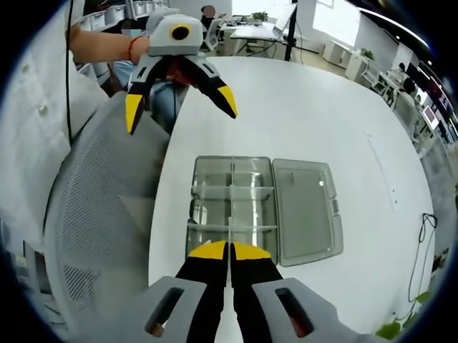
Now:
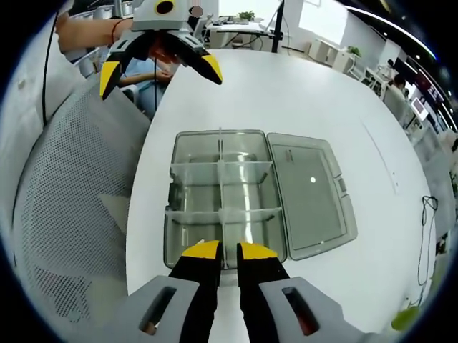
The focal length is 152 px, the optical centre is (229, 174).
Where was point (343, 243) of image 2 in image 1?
[329, 256]
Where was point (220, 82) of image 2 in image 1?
[234, 116]
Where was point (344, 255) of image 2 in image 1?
[332, 266]
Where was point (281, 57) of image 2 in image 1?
[294, 67]
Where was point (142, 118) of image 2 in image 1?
[160, 131]
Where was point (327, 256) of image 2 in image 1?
[316, 265]
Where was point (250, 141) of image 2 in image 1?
[258, 164]
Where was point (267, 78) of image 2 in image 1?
[279, 93]
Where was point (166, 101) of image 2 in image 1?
[183, 115]
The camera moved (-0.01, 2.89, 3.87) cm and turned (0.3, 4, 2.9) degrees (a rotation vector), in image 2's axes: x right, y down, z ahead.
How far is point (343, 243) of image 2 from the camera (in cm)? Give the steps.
Match in image 1: (329, 256)
Lens distortion: too large to triangulate
Estimated depth ≈ 13.3 cm
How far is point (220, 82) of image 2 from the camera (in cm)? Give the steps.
Match in image 1: (234, 116)
Lens distortion: too large to triangulate
Estimated depth ≈ 15.8 cm
